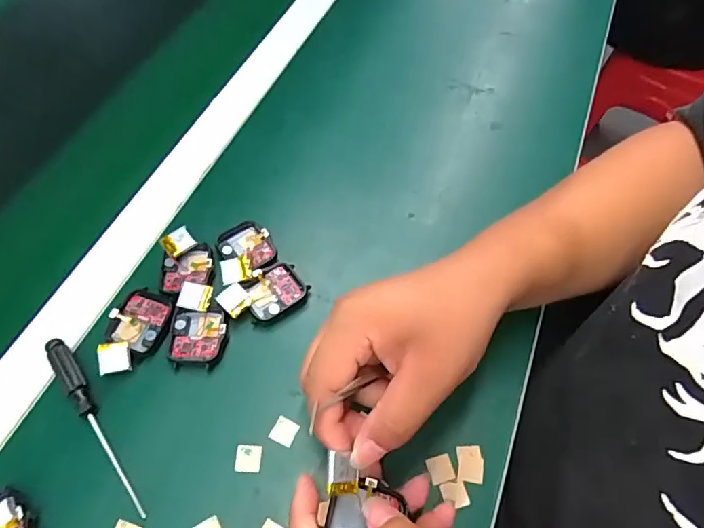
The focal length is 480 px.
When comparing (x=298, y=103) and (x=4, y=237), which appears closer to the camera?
(x=4, y=237)

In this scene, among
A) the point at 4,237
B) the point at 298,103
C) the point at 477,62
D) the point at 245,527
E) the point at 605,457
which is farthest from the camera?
the point at 477,62

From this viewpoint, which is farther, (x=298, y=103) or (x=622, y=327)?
(x=298, y=103)

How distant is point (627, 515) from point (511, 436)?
8.5 cm

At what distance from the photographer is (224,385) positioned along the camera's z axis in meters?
0.33

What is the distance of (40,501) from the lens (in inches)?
11.17

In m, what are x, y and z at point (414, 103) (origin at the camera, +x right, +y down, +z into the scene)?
(0.063, -0.161, 0.480)

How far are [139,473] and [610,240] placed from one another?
0.33 meters

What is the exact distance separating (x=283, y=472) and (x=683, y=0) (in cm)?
101.8

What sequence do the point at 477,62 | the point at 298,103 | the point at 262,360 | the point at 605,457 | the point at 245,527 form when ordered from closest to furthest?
the point at 605,457 < the point at 245,527 < the point at 262,360 < the point at 298,103 < the point at 477,62

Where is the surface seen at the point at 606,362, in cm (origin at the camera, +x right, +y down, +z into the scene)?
(14.4, 5.6, 27.1)

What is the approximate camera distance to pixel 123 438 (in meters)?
0.30

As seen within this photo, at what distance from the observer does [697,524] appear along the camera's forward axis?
0.20 metres

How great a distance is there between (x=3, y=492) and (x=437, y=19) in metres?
0.57

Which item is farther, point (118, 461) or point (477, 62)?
point (477, 62)

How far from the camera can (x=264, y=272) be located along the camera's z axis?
36.0cm

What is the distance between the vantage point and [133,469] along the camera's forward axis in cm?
29.7

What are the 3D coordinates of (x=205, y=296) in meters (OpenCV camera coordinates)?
(-0.104, 0.023, 0.341)

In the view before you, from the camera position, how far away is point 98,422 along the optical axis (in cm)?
30.7

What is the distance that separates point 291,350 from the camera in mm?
342

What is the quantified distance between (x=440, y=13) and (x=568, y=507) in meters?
0.52

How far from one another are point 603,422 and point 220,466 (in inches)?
8.94

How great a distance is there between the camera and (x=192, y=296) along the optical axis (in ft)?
1.12
